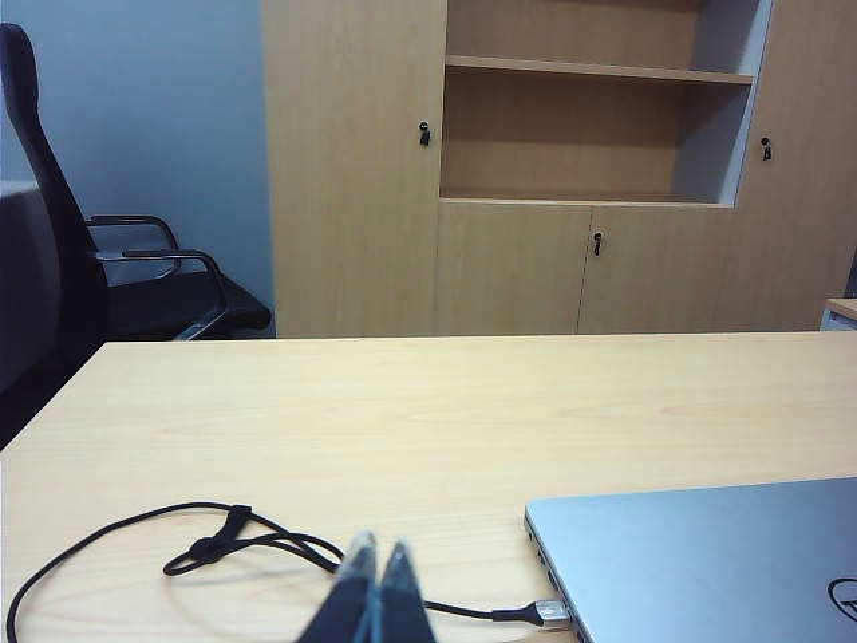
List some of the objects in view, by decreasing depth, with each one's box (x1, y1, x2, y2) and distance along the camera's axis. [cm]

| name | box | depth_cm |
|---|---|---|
| black office chair | [0, 23, 270, 376] | 199.9 |
| wooden cabinet | [265, 0, 857, 336] | 186.1 |
| black USB cable | [5, 501, 570, 643] | 38.1 |
| silver laptop | [526, 478, 857, 643] | 36.0 |

